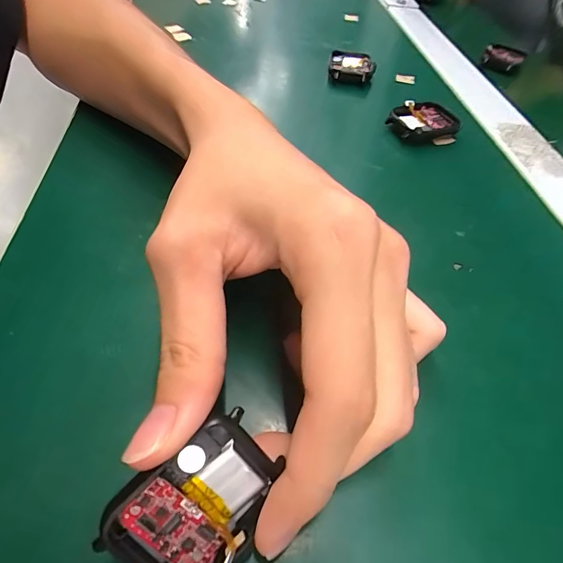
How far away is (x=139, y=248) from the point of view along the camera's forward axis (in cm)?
18.6

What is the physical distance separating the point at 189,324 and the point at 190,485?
0.045 meters

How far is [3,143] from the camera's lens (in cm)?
147.8

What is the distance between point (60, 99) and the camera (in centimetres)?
153.7

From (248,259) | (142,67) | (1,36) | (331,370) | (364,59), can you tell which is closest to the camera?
(331,370)

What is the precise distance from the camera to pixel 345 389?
95 millimetres

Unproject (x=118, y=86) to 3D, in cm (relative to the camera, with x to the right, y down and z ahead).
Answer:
(-9.3, -11.1, 21.3)

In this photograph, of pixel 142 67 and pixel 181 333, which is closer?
pixel 181 333

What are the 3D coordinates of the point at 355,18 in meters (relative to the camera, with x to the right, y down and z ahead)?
(0.082, -0.294, 0.418)

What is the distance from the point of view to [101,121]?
0.839 ft

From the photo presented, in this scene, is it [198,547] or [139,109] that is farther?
[139,109]

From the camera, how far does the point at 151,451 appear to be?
94 millimetres

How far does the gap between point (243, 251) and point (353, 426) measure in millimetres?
62

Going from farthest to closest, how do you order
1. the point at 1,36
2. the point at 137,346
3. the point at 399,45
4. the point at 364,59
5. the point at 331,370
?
the point at 399,45 > the point at 364,59 > the point at 1,36 > the point at 137,346 > the point at 331,370

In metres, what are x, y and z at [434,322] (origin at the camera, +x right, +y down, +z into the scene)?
(0.059, 0.016, 0.144)

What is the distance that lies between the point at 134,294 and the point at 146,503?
9.2 centimetres

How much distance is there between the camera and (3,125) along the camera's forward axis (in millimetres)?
1493

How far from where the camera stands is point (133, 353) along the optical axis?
15.2 cm

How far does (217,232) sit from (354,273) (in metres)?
0.048

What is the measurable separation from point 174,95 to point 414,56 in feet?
0.868

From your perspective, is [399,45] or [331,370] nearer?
[331,370]

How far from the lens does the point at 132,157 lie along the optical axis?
0.773 ft

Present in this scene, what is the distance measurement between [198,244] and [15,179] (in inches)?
67.36
